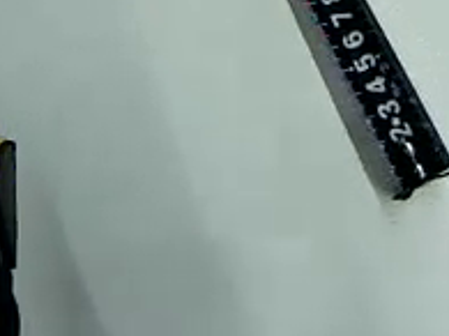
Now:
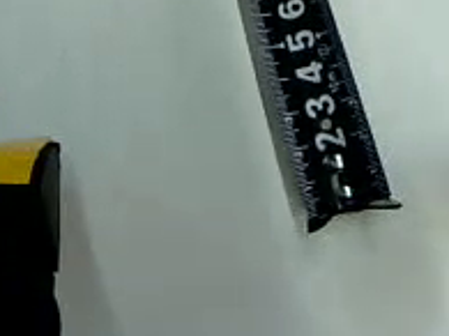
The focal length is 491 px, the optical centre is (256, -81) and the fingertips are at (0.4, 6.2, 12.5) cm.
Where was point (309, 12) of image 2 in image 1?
[368, 40]
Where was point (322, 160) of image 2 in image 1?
[398, 148]
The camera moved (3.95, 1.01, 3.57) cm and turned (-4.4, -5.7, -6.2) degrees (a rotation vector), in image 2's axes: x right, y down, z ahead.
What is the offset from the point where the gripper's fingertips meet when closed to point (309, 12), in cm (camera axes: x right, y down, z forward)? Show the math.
In image 1: (368, 40)
Lens distortion: small
With the camera's turn undone = (368, 40) rotated by (4.4, 5.7, 6.2) degrees = (406, 17)
Shift in x = 406 − 309 = 97 px
Pixels from centre = 406 − 256 = 150 px
Depth = (focal length × move right − pixels from centre × move ahead) / shift = (491 × 3.95 − 150 × 3.57) / 97 = (1939.45 − 535.5) / 97 = 1403.95 / 97 = 14.5 cm
Right of the camera = (x − centre x) × depth / focal length = (309 − 256) × 14.5 / 491 = 1.6 cm
Down from the camera = (y − centre y) × depth / focal length = (12 − (-81)) × 14.5 / 491 = 2.7 cm
From the fingertips = (right, down, depth) − fingertips = (1.6, 2.7, 14.5) − (0.4, 6.2, 12.5) = (1.2, -3.5, 2.0) cm
Between the fingers? no
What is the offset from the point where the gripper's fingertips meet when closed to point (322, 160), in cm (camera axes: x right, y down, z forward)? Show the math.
In image 1: (398, 148)
Lens distortion: too large to triangulate
Depth ≈ 11.8 cm
Right of the camera ≈ 1.7 cm
Down from the camera ≈ 6.4 cm
From the fingertips = (right, down, depth) − fingertips = (1.7, 6.4, 11.8) − (0.4, 6.2, 12.5) = (1.3, 0.2, -0.7) cm
Between the fingers? yes
